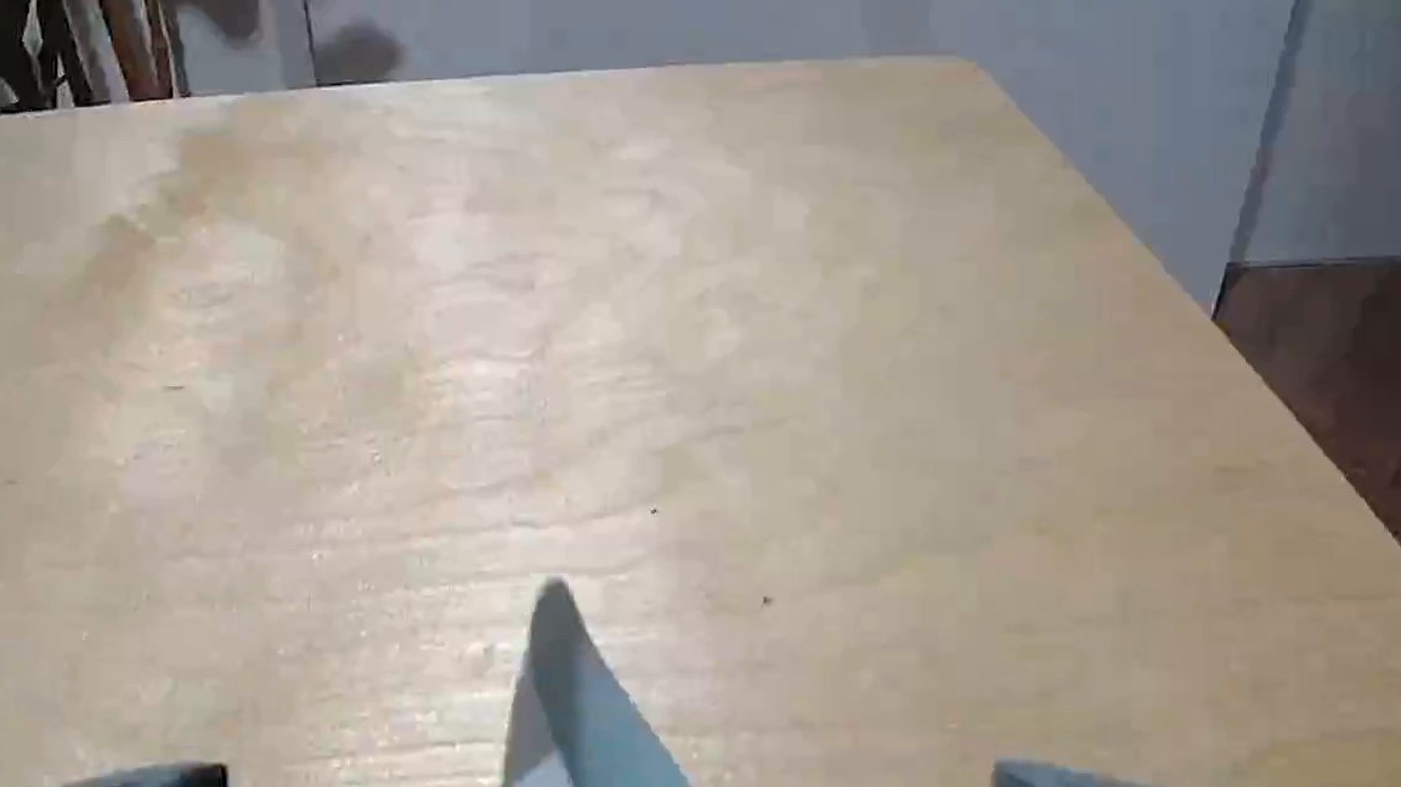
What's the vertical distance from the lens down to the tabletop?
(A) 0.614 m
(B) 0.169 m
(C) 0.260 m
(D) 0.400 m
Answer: B
